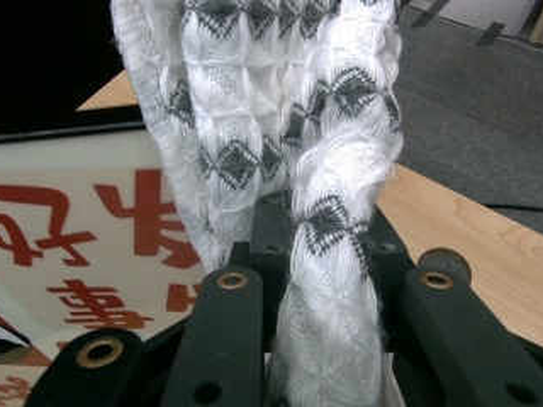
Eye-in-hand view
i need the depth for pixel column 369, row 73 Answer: 7.9 centimetres.
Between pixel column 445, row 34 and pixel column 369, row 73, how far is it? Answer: 157.6 centimetres.
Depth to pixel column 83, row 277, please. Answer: 16.5 centimetres.
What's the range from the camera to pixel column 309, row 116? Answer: 8.5 centimetres.
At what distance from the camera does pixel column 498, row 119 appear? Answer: 115.3 centimetres.
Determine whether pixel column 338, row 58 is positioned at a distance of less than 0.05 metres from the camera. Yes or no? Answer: No.
